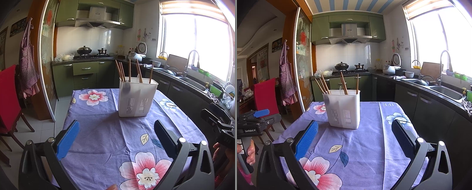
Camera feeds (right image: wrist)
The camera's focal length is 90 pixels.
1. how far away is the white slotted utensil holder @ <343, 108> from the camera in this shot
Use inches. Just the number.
13.4
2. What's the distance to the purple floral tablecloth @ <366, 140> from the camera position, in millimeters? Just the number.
300
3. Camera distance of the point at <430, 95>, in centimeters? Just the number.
50.2
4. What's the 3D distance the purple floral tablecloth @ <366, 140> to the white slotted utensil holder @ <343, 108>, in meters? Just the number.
0.148
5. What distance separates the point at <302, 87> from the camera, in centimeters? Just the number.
132.2
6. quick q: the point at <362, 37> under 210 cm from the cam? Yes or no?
Yes.
